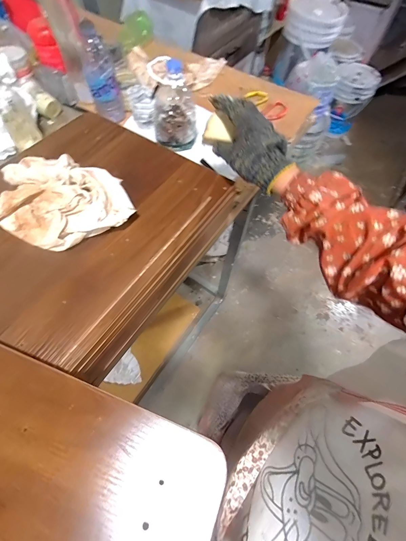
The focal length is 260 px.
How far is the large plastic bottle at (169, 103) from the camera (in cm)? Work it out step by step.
Edges: (167, 56), (178, 150)
Real span: about 21.2 cm
Span in the image = sqrt((178 - 167)^2 + (150 - 56)^2) = 95 px
Depth = focal length * real span / span in the image = 260 * 21.2 / 95 = 58.0 cm
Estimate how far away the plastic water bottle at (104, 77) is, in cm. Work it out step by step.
Edges: (85, 19), (114, 122)
Real span: about 24.9 cm
Span in the image = sqrt((114 - 85)^2 + (122 - 19)^2) = 107 px
Depth = focal length * real span / span in the image = 260 * 24.9 / 107 = 60.5 cm
